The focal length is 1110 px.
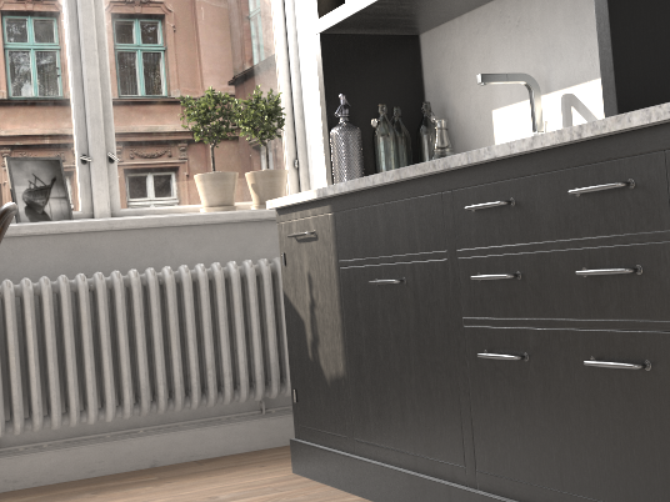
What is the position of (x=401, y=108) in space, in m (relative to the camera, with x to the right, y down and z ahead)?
(0.25, -0.52, 4.04)

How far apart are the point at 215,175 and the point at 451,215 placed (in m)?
1.84

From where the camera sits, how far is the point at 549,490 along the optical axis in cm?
246

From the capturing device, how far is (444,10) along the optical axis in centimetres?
370

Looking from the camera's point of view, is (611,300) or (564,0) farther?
(564,0)

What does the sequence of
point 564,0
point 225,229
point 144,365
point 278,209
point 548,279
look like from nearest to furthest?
point 548,279, point 564,0, point 278,209, point 144,365, point 225,229

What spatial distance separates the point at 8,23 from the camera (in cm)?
437

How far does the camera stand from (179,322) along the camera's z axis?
435cm

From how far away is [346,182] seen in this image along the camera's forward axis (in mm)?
3246

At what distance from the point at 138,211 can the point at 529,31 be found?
1.85 meters

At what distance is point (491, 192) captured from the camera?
2.59m

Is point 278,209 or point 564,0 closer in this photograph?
point 564,0

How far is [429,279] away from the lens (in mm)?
2896

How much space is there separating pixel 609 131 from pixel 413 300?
99cm

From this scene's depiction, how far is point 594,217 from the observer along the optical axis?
7.34 feet

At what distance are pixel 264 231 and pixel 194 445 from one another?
0.88 metres

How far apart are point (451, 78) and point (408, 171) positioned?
111cm

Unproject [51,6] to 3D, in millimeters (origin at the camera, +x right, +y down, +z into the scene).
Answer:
(-1115, -966, 4441)

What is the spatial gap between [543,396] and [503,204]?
442 mm

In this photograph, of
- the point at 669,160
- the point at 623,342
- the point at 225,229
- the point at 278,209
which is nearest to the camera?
the point at 669,160

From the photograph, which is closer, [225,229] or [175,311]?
[175,311]

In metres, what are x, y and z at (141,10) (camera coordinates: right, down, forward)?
(-0.79, -0.99, 4.59)

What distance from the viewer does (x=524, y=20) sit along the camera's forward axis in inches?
137
